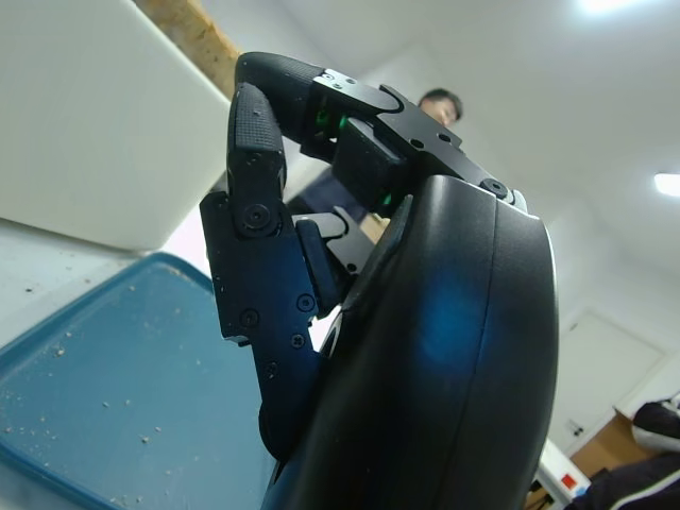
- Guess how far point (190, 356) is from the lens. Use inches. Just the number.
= 9.1
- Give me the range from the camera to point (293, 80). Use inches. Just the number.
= 3.9
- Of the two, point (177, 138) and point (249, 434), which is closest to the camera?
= point (249, 434)
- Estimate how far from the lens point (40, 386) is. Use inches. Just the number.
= 5.6
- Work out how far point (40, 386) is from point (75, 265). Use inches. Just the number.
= 4.2
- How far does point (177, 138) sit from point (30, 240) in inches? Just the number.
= 4.7
